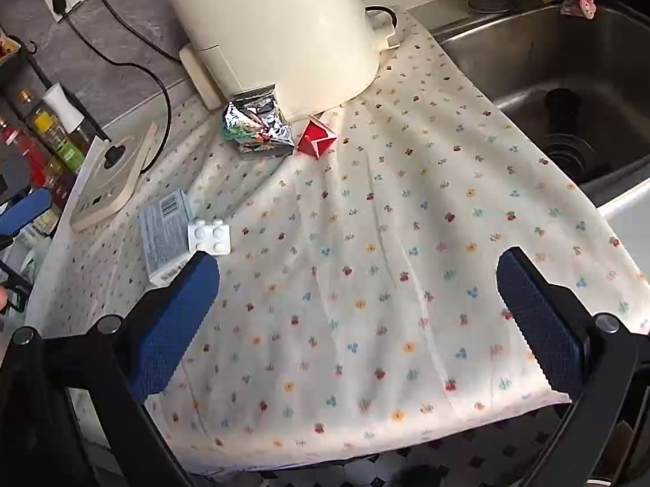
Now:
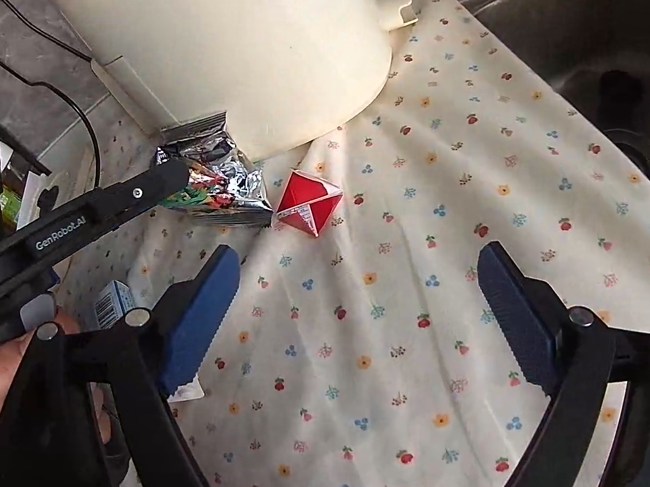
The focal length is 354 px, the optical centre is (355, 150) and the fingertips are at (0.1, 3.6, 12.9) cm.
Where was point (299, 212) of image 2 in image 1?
[310, 143]
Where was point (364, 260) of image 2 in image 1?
[343, 169]
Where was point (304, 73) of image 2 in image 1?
[322, 69]
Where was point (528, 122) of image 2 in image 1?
[450, 101]
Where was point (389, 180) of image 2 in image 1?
[364, 132]
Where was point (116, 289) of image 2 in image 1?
[180, 194]
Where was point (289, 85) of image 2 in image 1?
[312, 75]
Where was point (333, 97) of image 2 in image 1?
[338, 86]
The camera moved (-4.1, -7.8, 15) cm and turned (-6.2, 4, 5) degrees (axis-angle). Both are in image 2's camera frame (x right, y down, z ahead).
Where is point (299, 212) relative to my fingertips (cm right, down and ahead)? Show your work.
Same point in image 1: (310, 143)
Lens distortion: small
Without the rotation = (310, 143) rotated by (6.2, -4, -5) degrees = (282, 109)
Shift in y = 109 - 212 = -103 px
Pixels from centre = 109 - 150 = -41 px
Depth = (focal length * move down - pixels from centre * move ahead) / shift = (354 * (-7.8) - (-41) * 15) / (-103) = (-2761.2 - (-615)) / (-103) = -2146.2 / (-103) = 20.8 cm
Right of the camera = (x - centre x) * depth / focal length = (299 - 355) * 20.8 / 354 = -3.3 cm
Down from the camera = (y - centre y) * depth / focal length = (212 - 150) * 20.8 / 354 = 3.6 cm
From the fingertips = (right, down, depth) - fingertips = (-3.3, 3.6, 20.8) - (0.1, 3.6, 12.9) = (-3.4, 0.0, 7.9) cm
If I closed now, would that point be between the fingertips? no
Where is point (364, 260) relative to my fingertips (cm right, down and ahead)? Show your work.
Same point in image 1: (343, 169)
Lens distortion: small
Without the rotation = (343, 169) rotated by (6.2, -4, -5) degrees = (318, 133)
Shift in y = 133 - 260 = -127 px
Pixels from centre = 133 - 150 = -17 px
Depth = (focal length * move down - pixels from centre * move ahead) / shift = (354 * (-7.8) - (-17) * 15) / (-127) = (-2761.2 - (-255)) / (-127) = -2506.2 / (-127) = 19.7 cm
Right of the camera ~ 0.5 cm
Down from the camera ~ 6.4 cm
From the fingertips = (right, down, depth) - fingertips = (0.5, 6.4, 19.7) - (0.1, 3.6, 12.9) = (0.4, 2.8, 6.8) cm
If I closed now, would that point be between the fingertips? no
